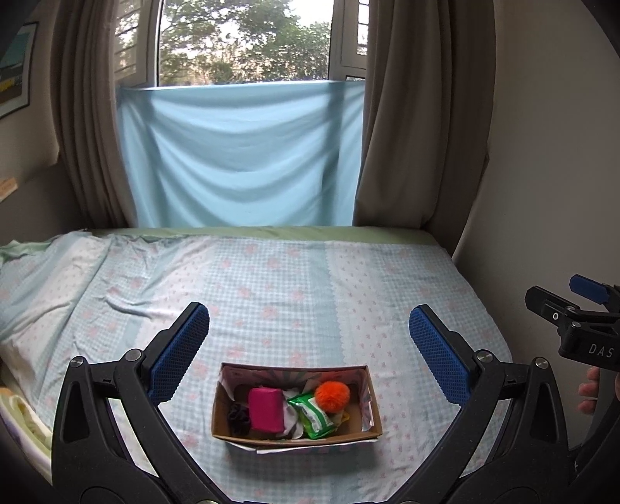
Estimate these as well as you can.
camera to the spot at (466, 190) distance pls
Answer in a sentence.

The spot at (466, 190) sits 916 millimetres from the camera.

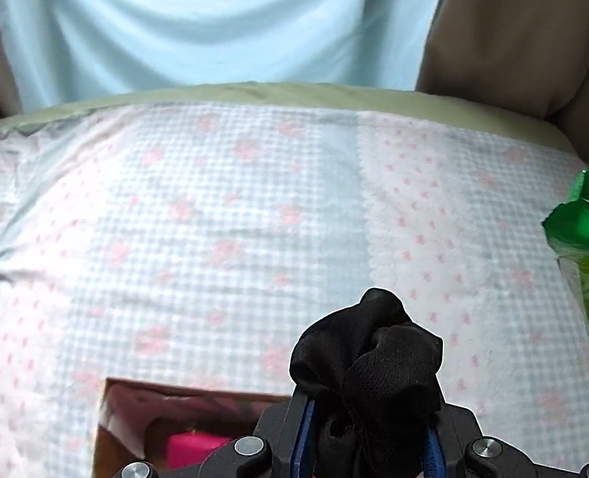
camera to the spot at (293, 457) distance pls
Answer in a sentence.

The spot at (293, 457) sits 73 millimetres from the camera.

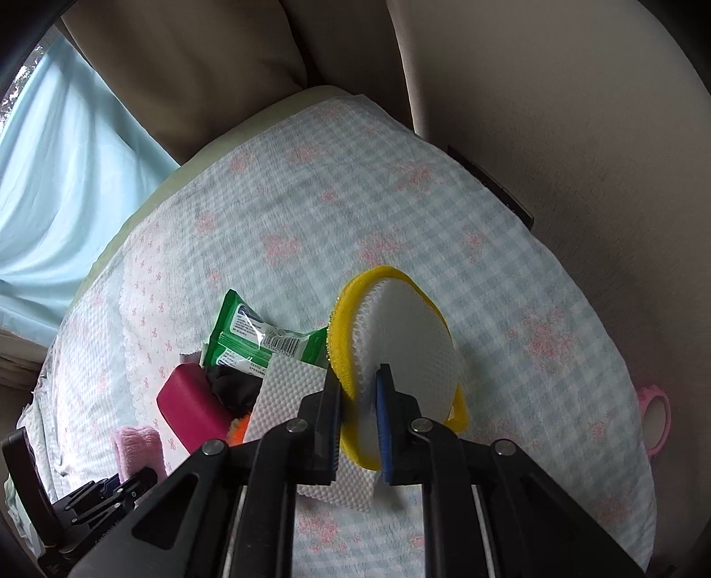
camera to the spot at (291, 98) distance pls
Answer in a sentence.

The spot at (291, 98) sits 433 millimetres from the camera.

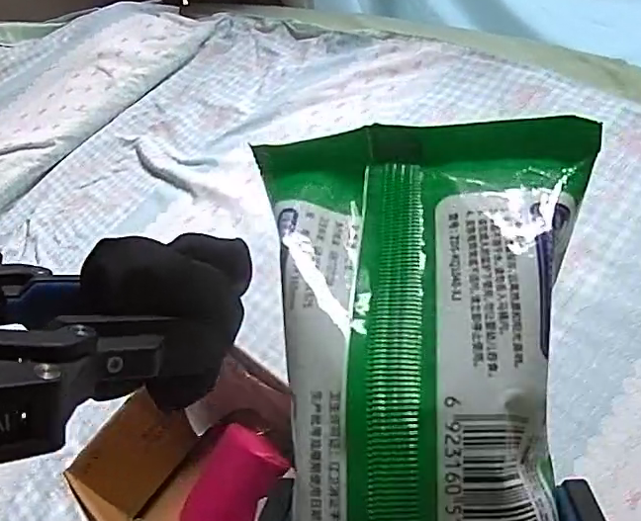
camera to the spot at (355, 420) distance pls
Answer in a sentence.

The spot at (355, 420) sits 95 millimetres from the camera.

